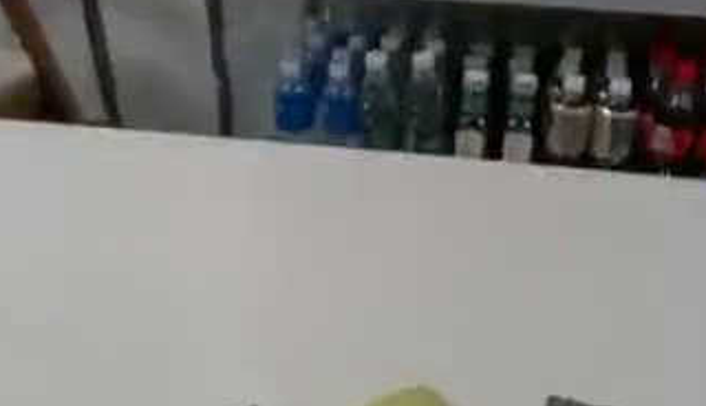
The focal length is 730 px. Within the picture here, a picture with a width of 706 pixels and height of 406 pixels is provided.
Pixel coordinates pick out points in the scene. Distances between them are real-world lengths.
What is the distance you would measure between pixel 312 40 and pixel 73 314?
3.450 feet

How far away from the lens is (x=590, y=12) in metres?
1.215

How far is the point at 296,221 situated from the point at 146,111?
1748 millimetres

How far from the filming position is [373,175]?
0.369 m

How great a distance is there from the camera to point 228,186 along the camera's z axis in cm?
36.5

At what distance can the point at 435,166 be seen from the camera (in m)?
0.376

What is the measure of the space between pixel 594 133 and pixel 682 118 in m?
0.125

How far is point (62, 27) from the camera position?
1923 millimetres

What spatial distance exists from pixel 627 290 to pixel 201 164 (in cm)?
22.1

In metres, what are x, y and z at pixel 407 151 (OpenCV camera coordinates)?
(0.090, -0.082, 1.209)

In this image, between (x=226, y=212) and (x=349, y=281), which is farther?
(x=226, y=212)

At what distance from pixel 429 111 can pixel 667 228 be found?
84.7cm

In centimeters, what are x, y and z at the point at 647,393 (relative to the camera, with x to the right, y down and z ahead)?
(9.8, 6.3, 23.3)

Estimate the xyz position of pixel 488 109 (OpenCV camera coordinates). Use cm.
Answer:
(21.7, -14.7, 117.4)

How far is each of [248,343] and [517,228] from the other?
133 millimetres

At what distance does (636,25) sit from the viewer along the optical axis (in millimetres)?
1190

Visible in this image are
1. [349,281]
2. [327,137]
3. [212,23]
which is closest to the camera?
[349,281]

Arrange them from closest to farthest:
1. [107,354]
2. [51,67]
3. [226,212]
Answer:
[107,354]
[226,212]
[51,67]

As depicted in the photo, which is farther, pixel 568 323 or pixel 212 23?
pixel 212 23

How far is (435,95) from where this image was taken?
1141 millimetres

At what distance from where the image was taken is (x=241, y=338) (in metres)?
0.266

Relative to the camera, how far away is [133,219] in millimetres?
341
